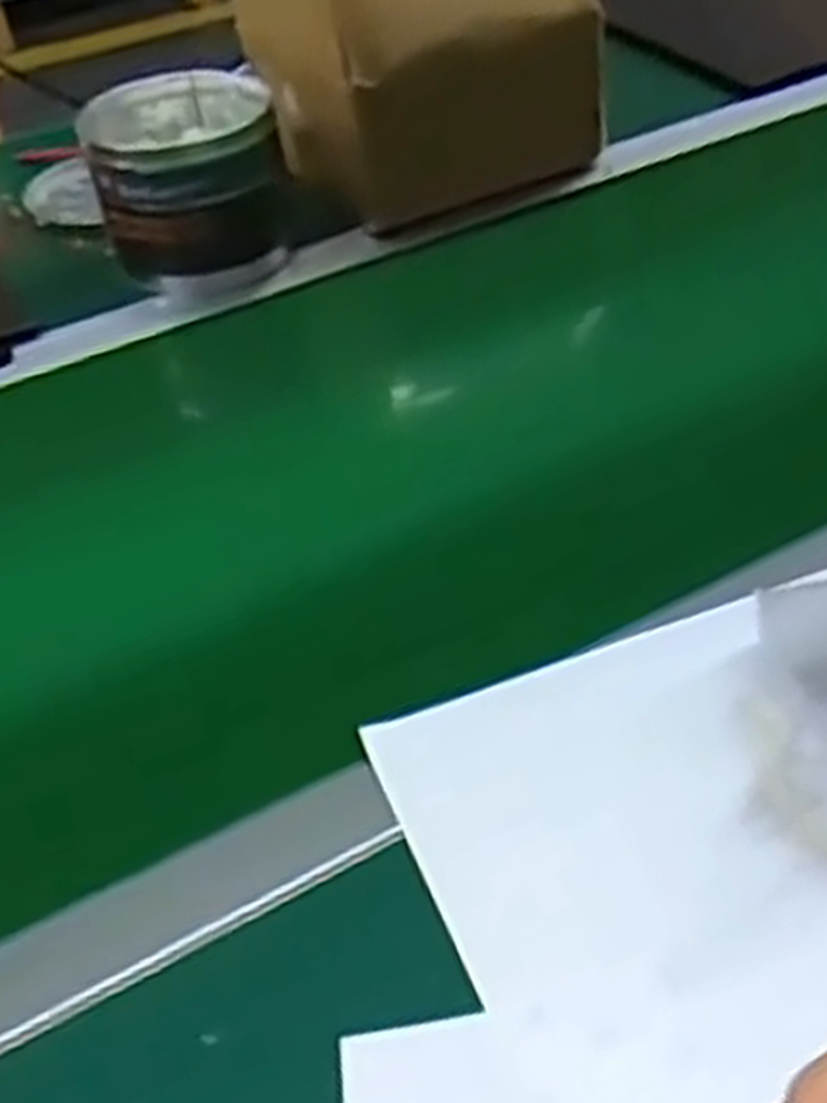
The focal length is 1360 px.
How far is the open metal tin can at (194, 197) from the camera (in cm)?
92.7
